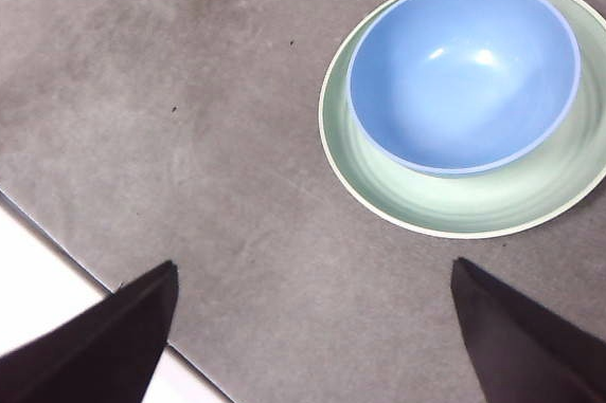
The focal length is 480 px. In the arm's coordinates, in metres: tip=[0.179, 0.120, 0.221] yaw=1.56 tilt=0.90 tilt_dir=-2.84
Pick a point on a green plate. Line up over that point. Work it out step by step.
Green plate: pixel (510, 199)
Spot straight below the gripper: (433, 351)
Error right in the image ≈ 0.059 m
Error up in the image ≈ 0.090 m
Image right, in the arm's axes = (cos(yaw), sin(yaw)) = (cos(1.56), sin(1.56)) = (0.011, 1.000)
Image up, in the arm's axes = (-sin(yaw), cos(yaw)) = (-1.000, 0.011)
Move = error right × image right + error up × image up = 0.059 × (0.011, 1.000) + 0.090 × (-1.000, 0.011) = (-0.089, 0.060) m
New position = tip + move = (0.179, 0.120) + (-0.089, 0.060) = (0.090, 0.180) m
Distance to move = √((-0.089)² + 0.060²) = 0.107 m
Lined up already (within 0.02 m)? 0.107 ≥ 0.02, so no
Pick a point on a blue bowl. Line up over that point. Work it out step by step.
Blue bowl: pixel (462, 77)
Spot straight below the gripper: (433, 351)
Error right in the image ≈ 0.043 m
Error up in the image ≈ 0.188 m
Image right, in the arm's axes = (cos(yaw), sin(yaw)) = (cos(1.56), sin(1.56)) = (0.011, 1.000)
Image up, in the arm's axes = (-sin(yaw), cos(yaw)) = (-1.000, 0.011)
Move = error right × image right + error up × image up = 0.043 × (0.011, 1.000) + 0.188 × (-1.000, 0.011) = (-0.188, 0.045) m
New position = tip + move = (0.179, 0.120) + (-0.188, 0.045) = (-0.009, 0.165) m
Distance to move = √((-0.188)² + 0.045²) = 0.193 m
Lined up already (within 0.02 m)? 0.193 ≥ 0.02, so no
